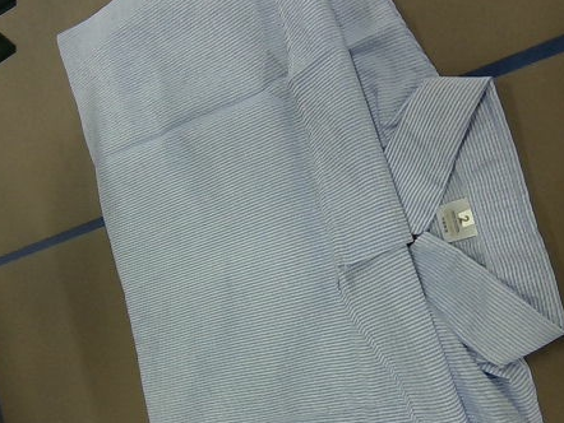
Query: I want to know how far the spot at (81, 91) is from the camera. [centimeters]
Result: 57.6 cm
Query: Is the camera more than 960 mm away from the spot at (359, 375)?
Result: No
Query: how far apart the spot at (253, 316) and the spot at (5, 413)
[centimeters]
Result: 39.7 cm
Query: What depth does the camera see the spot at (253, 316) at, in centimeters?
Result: 48.1 cm
